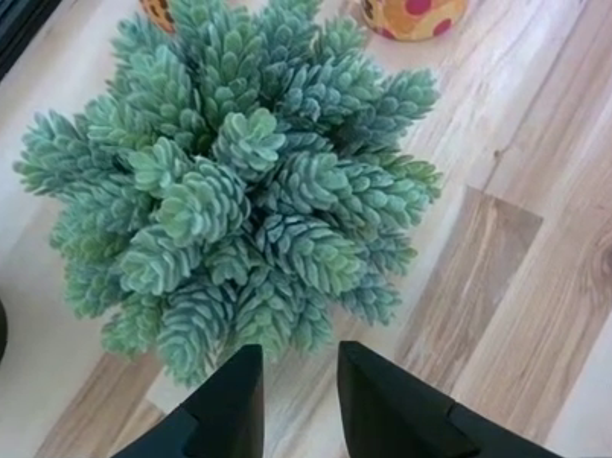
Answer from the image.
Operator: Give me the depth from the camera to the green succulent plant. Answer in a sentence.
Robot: From where the picture was taken, the green succulent plant is about 14.5 cm away.
